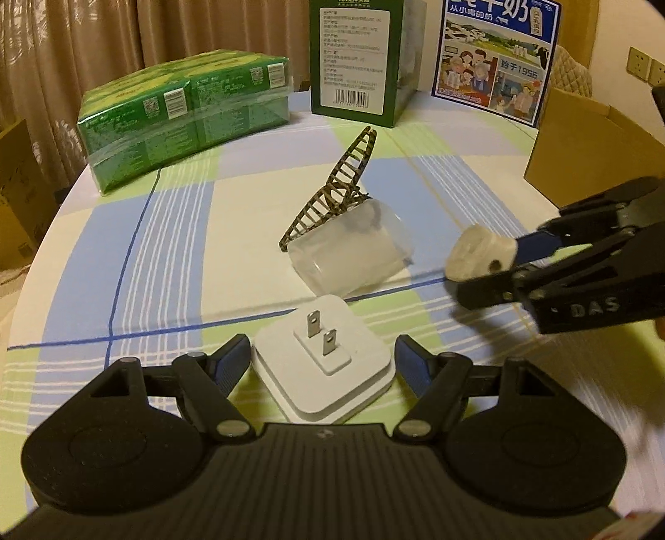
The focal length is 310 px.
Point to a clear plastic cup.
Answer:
(353,259)

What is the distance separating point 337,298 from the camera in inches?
6.76

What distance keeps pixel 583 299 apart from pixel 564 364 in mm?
120

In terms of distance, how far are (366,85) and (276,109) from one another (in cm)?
12.4

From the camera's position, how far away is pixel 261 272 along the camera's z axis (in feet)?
0.715

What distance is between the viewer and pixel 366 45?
0.322m

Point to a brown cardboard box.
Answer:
(589, 145)

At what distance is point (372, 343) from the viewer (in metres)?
0.152

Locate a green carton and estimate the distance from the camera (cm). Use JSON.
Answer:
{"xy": [359, 57], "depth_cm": 33.9}

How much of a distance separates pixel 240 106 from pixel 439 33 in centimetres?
44.0

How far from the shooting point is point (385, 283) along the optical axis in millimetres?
214

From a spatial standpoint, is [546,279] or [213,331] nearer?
[546,279]

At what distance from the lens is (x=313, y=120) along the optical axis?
1.340 feet

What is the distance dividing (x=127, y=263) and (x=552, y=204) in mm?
444

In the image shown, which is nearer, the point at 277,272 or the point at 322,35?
the point at 277,272

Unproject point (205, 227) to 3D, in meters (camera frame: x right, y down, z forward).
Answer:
(-0.102, -0.032, 0.250)

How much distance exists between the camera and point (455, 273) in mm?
176

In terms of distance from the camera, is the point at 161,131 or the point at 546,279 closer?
the point at 546,279

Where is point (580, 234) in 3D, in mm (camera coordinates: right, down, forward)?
(166, -20, 150)

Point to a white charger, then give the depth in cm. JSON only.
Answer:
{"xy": [323, 362], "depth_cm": 14.1}

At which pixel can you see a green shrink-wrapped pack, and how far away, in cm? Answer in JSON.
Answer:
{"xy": [182, 116], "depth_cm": 29.3}

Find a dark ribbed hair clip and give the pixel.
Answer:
(332, 192)

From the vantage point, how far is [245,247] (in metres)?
0.234
